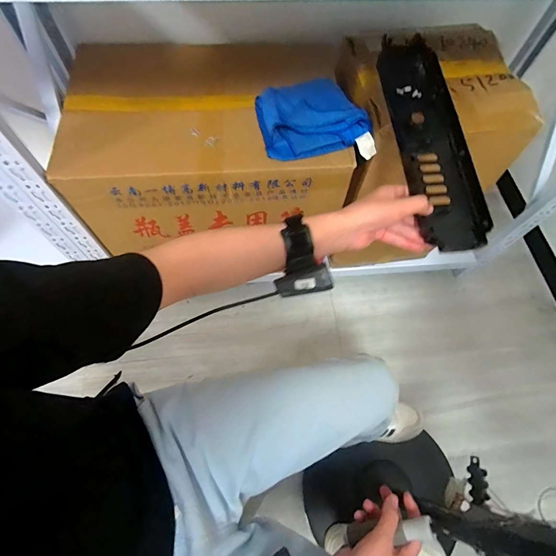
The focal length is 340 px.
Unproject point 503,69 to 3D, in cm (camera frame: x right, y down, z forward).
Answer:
(44.5, -41.3, 67.3)

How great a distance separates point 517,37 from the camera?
34.19 inches

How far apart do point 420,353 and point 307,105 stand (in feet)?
2.86

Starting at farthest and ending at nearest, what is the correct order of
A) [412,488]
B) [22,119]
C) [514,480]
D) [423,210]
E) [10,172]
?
[514,480] → [412,488] → [22,119] → [10,172] → [423,210]

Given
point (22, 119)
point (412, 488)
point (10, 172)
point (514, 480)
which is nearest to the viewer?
point (10, 172)

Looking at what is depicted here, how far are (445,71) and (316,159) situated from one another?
1.035ft

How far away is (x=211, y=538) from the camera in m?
0.41

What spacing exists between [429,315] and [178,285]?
1.06 meters

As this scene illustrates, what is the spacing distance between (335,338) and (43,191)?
2.898 feet

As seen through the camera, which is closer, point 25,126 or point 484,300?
point 25,126

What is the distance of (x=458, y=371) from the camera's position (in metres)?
1.14

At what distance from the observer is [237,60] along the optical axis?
0.83m

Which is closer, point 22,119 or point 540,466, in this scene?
point 22,119

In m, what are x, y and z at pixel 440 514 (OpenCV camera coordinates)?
(0.289, 0.420, 0.608)

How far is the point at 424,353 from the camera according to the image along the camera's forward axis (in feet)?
3.75

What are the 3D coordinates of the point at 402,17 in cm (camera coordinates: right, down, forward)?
(29.9, -63.0, 81.8)

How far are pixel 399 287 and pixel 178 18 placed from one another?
40.58 inches

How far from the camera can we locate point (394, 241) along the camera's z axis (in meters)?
0.47

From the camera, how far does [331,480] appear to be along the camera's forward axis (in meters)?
0.92

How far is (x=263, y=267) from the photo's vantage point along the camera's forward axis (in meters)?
0.42

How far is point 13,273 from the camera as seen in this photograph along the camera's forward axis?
10.02 inches

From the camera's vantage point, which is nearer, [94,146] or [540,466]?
[94,146]

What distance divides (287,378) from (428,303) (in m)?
0.91
